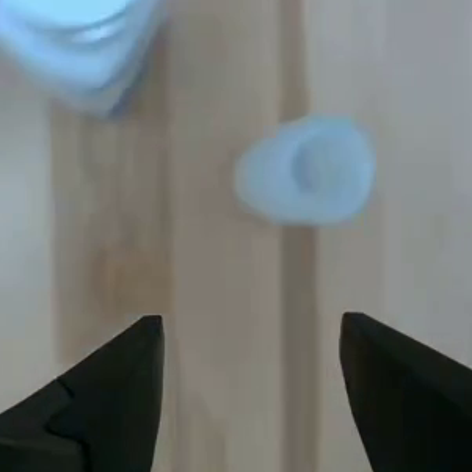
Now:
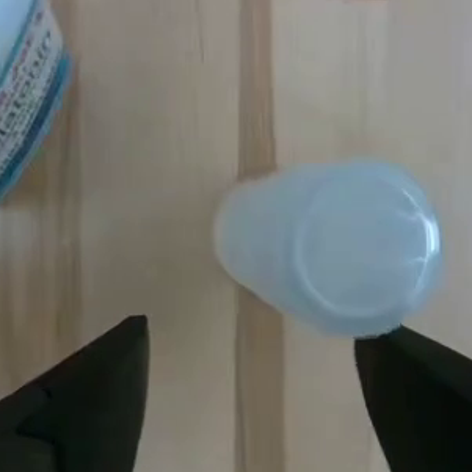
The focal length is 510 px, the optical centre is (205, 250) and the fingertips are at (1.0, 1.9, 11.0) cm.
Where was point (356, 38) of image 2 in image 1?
[364, 0]
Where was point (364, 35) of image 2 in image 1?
[368, 2]
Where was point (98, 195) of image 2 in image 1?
[182, 118]
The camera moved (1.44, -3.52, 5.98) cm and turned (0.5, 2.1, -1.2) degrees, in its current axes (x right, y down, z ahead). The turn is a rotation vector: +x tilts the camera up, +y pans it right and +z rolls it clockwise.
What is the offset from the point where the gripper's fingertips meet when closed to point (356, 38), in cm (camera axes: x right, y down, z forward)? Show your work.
Same point in image 1: (364, 0)
Lens distortion: small
Without the rotation = (364, 0) rotated by (-0.5, -2.1, 1.2) degrees = (348, 11)
Shift in y = 11 - 38 = -27 px
Pixels from centre = 11 - 250 = -239 px
Depth = (focal length * move down - pixels from centre * move ahead) / shift = (510 * (-3.52) - (-239) * 5.98) / (-27) = (-1795.2 - (-1429.22)) / (-27) = -365.98 / (-27) = 13.6 cm
Right of the camera = (x - centre x) * depth / focal length = (356 - 205) * 13.6 / 510 = 4.0 cm
Down from the camera = (y - centre y) * depth / focal length = (38 - 250) * 13.6 / 510 = -5.7 cm
From the fingertips = (right, down, depth) - fingertips = (4.0, -5.7, 13.6) - (1.0, 1.9, 11.0) = (3.0, -7.6, 2.6) cm
Between the fingers? no
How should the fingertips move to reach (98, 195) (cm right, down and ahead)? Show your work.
Same point in image 1: (182, 118)
Lens distortion: small
Without the rotation = (182, 118) rotated by (-0.5, -2.1, 1.2) degrees = (166, 122)
Shift in y = 122 - 195 = -73 px
Pixels from centre = 122 - 250 = -128 px
Depth = (focal length * move down - pixels from centre * move ahead) / shift = (510 * (-3.52) - (-128) * 5.98) / (-73) = (-1795.2 - (-765.44)) / (-73) = -1029.76 / (-73) = 14.1 cm
Right of the camera = (x - centre x) * depth / focal length = (98 - 205) * 14.1 / 510 = -3.0 cm
Down from the camera = (y - centre y) * depth / focal length = (195 - 250) * 14.1 / 510 = -1.5 cm
From the fingertips = (right, down, depth) - fingertips = (-3.0, -1.5, 14.1) - (1.0, 1.9, 11.0) = (-4.0, -3.4, 3.1) cm
Between the fingers? no
